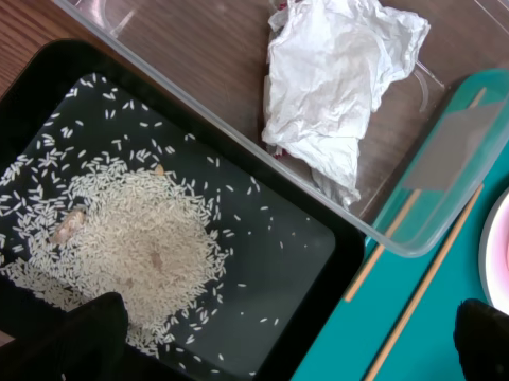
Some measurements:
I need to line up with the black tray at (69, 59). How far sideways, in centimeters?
It comes to 16.2 centimetres left.
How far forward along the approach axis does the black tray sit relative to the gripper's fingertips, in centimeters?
About 19.4 centimetres.
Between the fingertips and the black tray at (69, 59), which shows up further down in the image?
The fingertips are further down in the image.
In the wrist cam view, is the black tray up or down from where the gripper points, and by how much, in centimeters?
Move 5.0 centimetres up.
